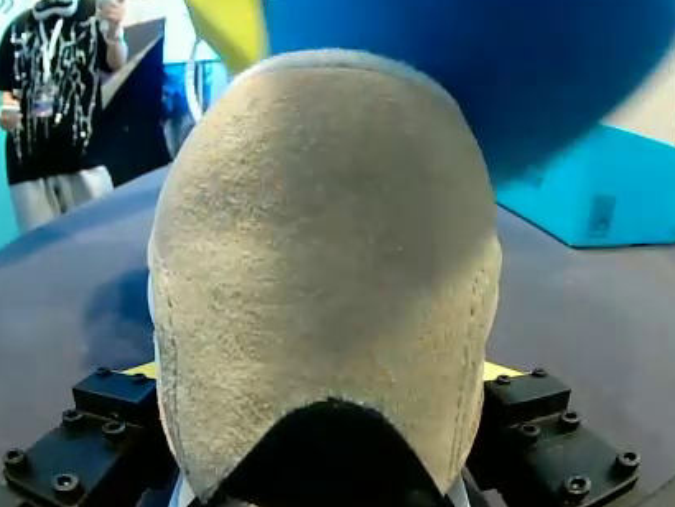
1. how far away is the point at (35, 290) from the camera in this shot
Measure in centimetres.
It's roughly 19.2 centimetres from the lens.
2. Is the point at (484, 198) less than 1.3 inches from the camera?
No
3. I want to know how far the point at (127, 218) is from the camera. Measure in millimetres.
I'd say 366 millimetres.
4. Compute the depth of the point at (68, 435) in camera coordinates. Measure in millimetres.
The camera is 51 millimetres from the point at (68, 435).
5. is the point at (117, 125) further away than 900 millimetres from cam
Yes
